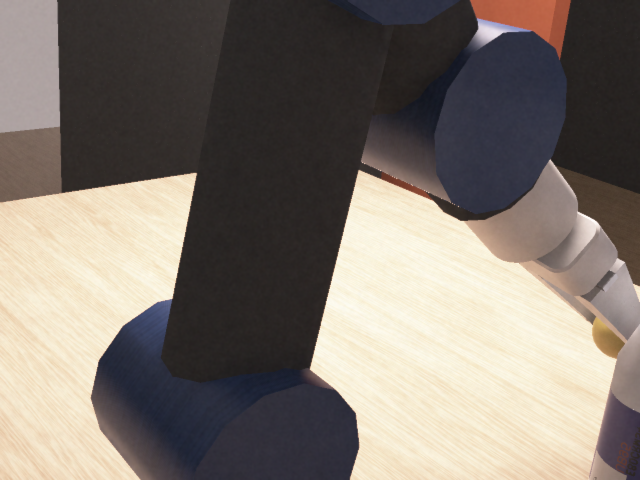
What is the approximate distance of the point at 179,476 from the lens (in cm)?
42.3

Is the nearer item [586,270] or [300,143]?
[300,143]

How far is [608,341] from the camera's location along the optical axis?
0.69m

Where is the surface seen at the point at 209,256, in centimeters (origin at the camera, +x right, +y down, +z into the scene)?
(-5.3, 0.8, 43.0)

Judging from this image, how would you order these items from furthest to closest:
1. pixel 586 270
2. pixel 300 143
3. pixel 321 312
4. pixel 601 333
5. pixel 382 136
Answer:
pixel 601 333 → pixel 586 270 → pixel 382 136 → pixel 321 312 → pixel 300 143

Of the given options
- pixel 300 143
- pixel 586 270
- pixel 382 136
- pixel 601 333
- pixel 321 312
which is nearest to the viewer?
pixel 300 143

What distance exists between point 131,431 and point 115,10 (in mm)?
1662

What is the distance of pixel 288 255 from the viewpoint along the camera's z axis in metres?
0.42

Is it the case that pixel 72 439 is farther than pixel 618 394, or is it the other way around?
pixel 72 439

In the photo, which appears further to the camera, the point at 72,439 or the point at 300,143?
the point at 72,439

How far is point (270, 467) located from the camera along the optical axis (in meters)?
0.44

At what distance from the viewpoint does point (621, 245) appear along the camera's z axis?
3.93 meters

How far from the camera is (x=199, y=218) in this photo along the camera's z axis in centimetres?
43.4

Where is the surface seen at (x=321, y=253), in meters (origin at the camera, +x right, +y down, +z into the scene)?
(0.001, 0.007, 0.436)

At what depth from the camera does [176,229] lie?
1132mm

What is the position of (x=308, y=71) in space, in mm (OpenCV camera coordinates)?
(-5, -75, 399)

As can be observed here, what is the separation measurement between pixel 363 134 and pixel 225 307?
107 millimetres

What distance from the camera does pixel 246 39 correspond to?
405mm

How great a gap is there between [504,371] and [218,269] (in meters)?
0.50

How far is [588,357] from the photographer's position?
2.961 feet

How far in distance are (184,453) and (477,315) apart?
599mm

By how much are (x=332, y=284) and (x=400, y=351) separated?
6.36 inches

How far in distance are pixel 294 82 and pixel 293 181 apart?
46 mm
